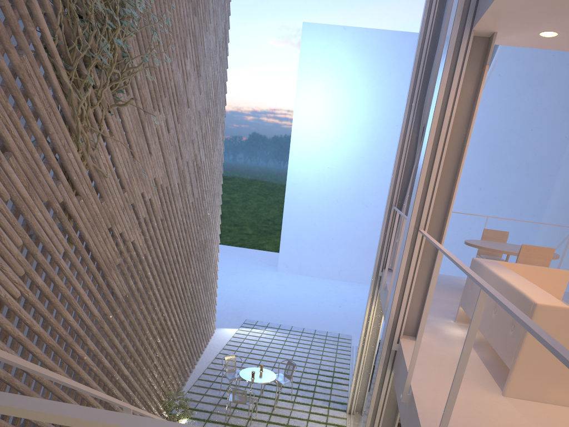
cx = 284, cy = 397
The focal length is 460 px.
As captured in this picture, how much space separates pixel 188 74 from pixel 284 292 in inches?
204

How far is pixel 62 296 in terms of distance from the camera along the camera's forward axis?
206 centimetres

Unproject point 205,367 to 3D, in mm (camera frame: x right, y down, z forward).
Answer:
(-876, -328, 5055)

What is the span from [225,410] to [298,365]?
1469mm

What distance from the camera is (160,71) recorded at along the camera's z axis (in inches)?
111

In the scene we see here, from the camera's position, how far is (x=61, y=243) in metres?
1.87

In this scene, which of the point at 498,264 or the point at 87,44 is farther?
the point at 498,264

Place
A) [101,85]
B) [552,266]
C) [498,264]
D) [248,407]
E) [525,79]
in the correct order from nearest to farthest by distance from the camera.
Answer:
1. [101,85]
2. [498,264]
3. [248,407]
4. [552,266]
5. [525,79]

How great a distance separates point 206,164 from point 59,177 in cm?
298

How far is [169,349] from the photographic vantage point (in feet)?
12.5

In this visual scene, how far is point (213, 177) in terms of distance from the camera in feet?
15.7

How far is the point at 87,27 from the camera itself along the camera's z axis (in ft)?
5.69

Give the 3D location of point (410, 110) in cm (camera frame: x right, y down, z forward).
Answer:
(92, -209, 333)

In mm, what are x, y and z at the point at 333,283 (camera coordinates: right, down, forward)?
(1035, -2429, 9734)

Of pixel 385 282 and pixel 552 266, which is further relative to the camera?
pixel 552 266

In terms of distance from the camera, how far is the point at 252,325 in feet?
21.4

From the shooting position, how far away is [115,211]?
236 cm

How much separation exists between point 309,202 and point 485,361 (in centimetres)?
840

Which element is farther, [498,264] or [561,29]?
[498,264]

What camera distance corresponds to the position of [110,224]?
2.34 metres

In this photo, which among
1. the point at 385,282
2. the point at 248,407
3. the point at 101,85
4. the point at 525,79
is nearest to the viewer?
the point at 101,85

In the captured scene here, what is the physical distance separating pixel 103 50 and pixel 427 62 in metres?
2.38

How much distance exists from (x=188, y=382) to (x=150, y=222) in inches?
73.2
